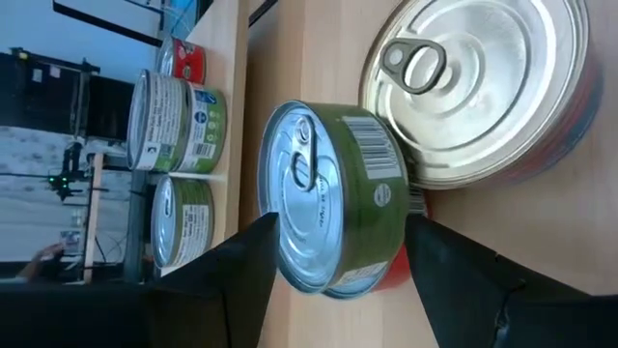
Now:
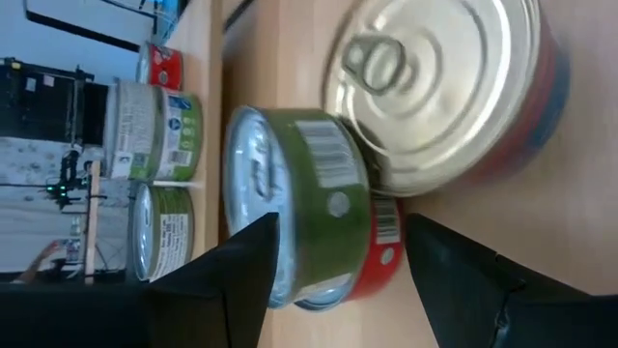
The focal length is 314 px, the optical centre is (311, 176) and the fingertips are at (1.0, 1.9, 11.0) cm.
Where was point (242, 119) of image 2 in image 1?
[285, 112]
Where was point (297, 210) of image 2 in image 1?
[345, 198]
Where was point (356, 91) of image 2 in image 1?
[394, 90]
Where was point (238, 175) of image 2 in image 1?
[274, 166]
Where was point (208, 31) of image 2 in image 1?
[235, 28]
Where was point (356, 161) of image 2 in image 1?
[397, 156]
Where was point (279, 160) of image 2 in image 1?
[326, 152]
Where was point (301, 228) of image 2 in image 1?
[349, 215]
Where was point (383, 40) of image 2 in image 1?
[425, 43]
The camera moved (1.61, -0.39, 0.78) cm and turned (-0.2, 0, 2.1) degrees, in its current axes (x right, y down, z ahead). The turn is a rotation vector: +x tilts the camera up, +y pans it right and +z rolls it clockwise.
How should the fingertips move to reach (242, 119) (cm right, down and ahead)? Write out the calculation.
In image 1: (285, 112)
Lens distortion: small
With the camera's turn undone = (285, 112) rotated by (0.2, 0, -2.1) degrees = (283, 112)
Disparity in x = 283 - 242 = 41 px
Pixels from centre = 283 - 311 = -28 px
Depth = (focal length * move right - pixels from centre * move ahead) / disparity = (314 * 1.61 - (-28) * 0.78) / 41 = (505.54 - (-21.84)) / 41 = 527.38 / 41 = 12.9 cm
Right of the camera = (x - centre x) * depth / focal length = (242 - 311) * 12.9 / 314 = -2.8 cm
Down from the camera = (y - centre y) * depth / focal length = (119 - 176) * 12.9 / 314 = -2.3 cm
Offset = (right, down, depth) - fingertips = (-2.8, -2.3, 12.9) - (1.0, 1.9, 11.0) = (-3.8, -4.2, 1.9) cm
Between the fingers? no
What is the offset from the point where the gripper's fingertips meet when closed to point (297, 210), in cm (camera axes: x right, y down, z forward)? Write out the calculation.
In image 1: (345, 198)
Lens distortion: small
With the camera's turn undone = (345, 198) rotated by (0.2, 0, -2.1) degrees = (346, 196)
Disparity in x = 346 - 297 = 49 px
Pixels from centre = 346 - 311 = 35 px
Depth = (focal length * move right - pixels from centre * move ahead) / disparity = (314 * 1.61 - 35 * 0.78) / 49 = (505.54 - 27.3) / 49 = 478.24 / 49 = 9.8 cm
Right of the camera = (x - centre x) * depth / focal length = (297 - 311) * 9.8 / 314 = -0.4 cm
Down from the camera = (y - centre y) * depth / focal length = (210 - 176) * 9.8 / 314 = 1.1 cm
Offset = (right, down, depth) - fingertips = (-0.4, 1.1, 9.8) - (1.0, 1.9, 11.0) = (-1.4, -0.8, -1.2) cm
Between the fingers? maybe
